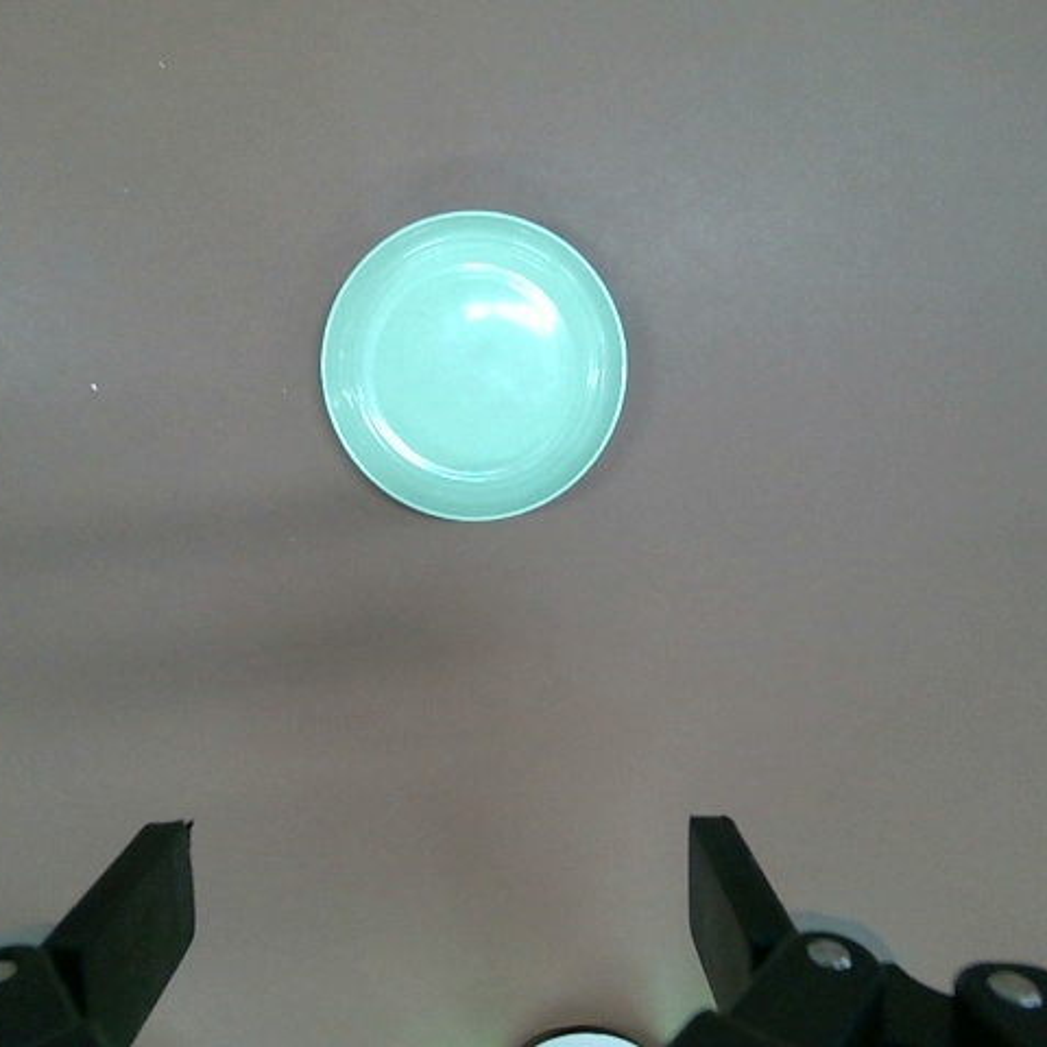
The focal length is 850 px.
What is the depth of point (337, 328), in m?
0.55
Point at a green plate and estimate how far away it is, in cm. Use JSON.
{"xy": [474, 365], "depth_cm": 56.9}
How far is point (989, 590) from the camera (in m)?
0.60
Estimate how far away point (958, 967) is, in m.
0.66
